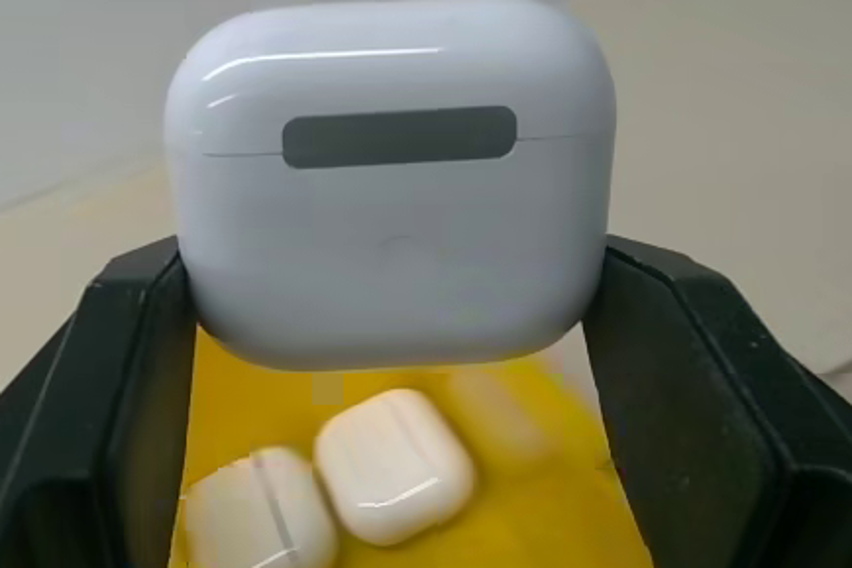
depth at the white case at pixel (x=393, y=168): 8.1 cm
object width the white case at pixel (x=393, y=168): 4.7 cm
